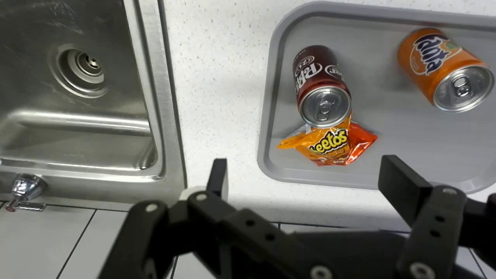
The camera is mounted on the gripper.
Input: Cropping slivers off the image's upper edge, which object is lost sooner, the orange can at (434, 61) or the orange snack packet at (333, 145)?
Output: The orange can
Input: Someone meant to say 'the left one' of the orange snack packet at (333, 145) and the orange can at (434, 61), as the camera sees them, but said 'the right one' by mistake. Which did they intend, the orange can at (434, 61) or the orange snack packet at (333, 145)?
Output: The orange snack packet
Input: If the steel sink at (93, 124) were dragged vertically to the bottom of the photo, would the bottom-left quarter contain it?
Output: Yes
Input: If the orange snack packet at (333, 145) were pushed a little toward the right edge of the frame, would it get farther from the centre?
Output: Yes
